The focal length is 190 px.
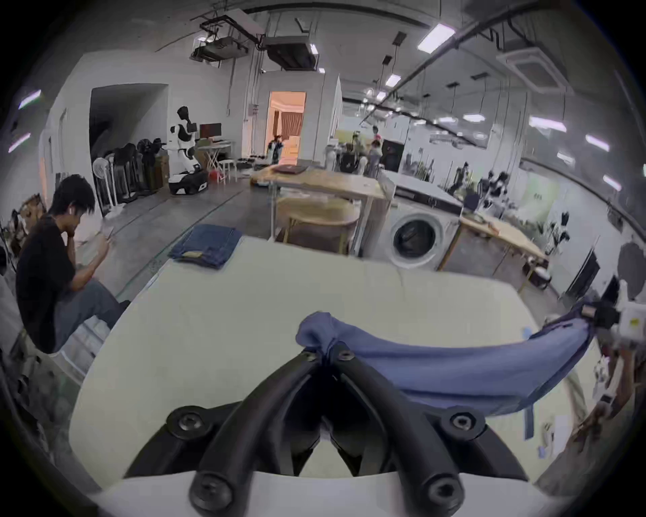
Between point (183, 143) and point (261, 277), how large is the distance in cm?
326.9

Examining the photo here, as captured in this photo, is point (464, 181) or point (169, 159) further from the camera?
point (464, 181)

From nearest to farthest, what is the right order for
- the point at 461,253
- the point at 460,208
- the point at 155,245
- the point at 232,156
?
the point at 460,208
the point at 155,245
the point at 461,253
the point at 232,156

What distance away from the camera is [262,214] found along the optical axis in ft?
7.862

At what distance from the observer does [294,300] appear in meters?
0.621

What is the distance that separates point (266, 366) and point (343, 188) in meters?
1.143

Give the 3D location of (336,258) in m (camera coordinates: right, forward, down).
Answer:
(0.061, 0.861, -0.002)

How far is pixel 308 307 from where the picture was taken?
608 millimetres

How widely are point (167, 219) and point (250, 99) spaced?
14.824ft

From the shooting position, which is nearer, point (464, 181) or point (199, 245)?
point (199, 245)

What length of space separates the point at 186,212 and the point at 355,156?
8.106 ft

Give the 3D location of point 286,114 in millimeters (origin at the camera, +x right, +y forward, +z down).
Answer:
(-1160, 4817, -4499)

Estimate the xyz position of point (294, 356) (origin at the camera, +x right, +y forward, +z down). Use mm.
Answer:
(-77, 462, 257)

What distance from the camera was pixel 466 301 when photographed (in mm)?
738

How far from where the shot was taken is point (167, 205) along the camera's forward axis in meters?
2.330

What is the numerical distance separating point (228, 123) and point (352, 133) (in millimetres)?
4411

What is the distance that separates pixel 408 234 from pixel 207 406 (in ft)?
4.948

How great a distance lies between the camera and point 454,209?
1175 mm

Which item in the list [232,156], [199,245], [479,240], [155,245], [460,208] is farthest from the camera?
[232,156]

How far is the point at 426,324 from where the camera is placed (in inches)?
24.18

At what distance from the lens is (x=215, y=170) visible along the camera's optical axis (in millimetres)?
3349

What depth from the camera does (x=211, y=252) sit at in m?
0.668

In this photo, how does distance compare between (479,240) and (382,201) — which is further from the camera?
(479,240)
